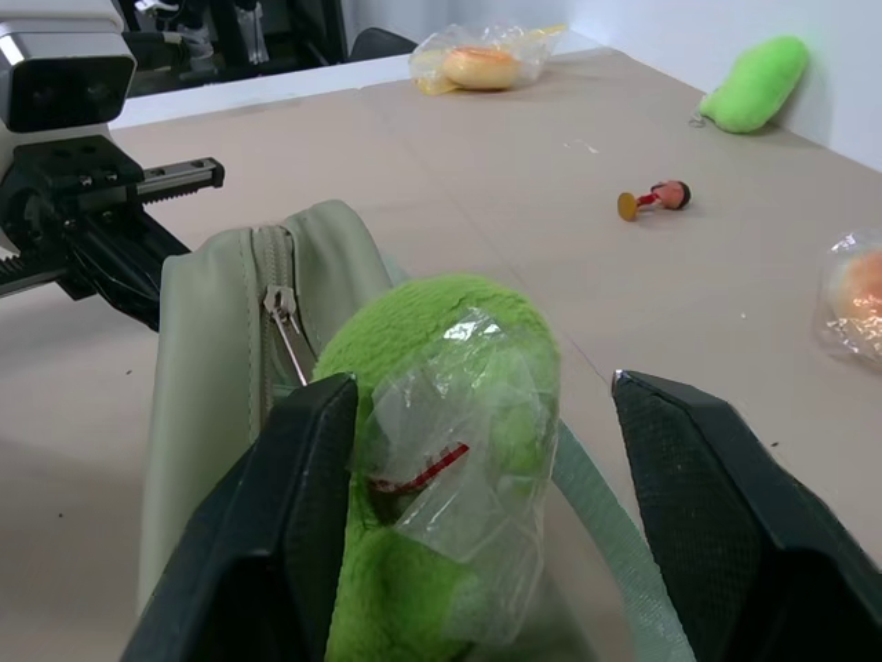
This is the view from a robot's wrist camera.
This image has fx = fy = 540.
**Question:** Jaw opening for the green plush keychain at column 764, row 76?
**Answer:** My estimate is 6.4cm.

